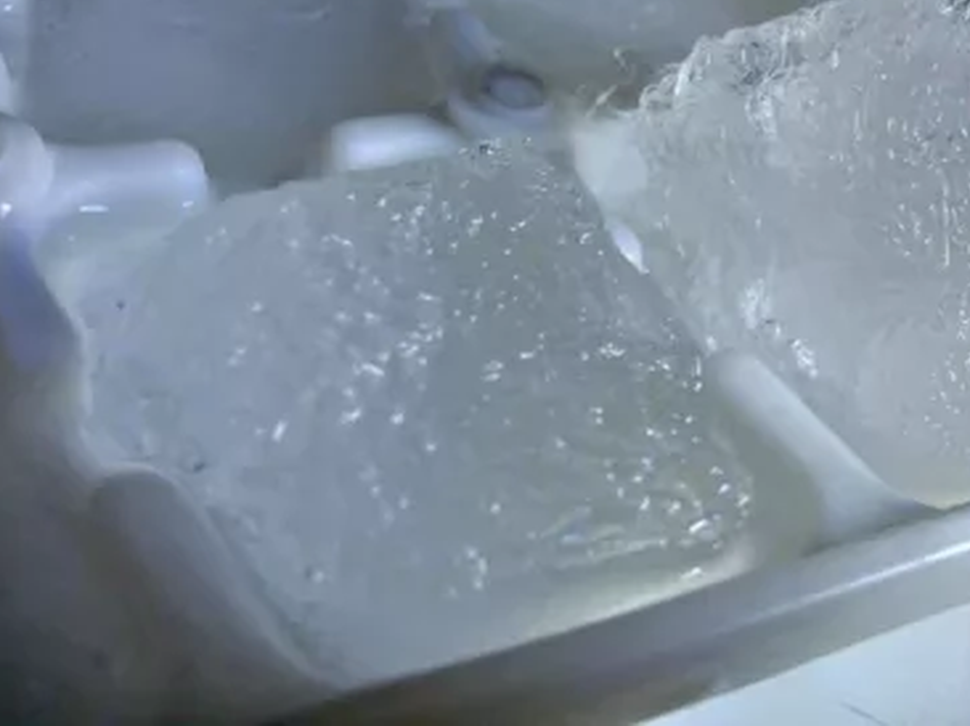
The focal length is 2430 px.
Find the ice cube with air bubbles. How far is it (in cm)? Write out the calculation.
Location: (430, 412)
Endpoints: (80, 300), (801, 523)
Size in the image = √((801 - 80)² + (523 - 300)²) = 755 px
Actual size ≈ 4.0 cm
Depth = focal length × actual size / size in the image = 2430 × 4.0 / 755 = 12.9 cm
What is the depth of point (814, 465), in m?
0.13
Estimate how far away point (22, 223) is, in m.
0.13
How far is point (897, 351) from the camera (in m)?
0.14
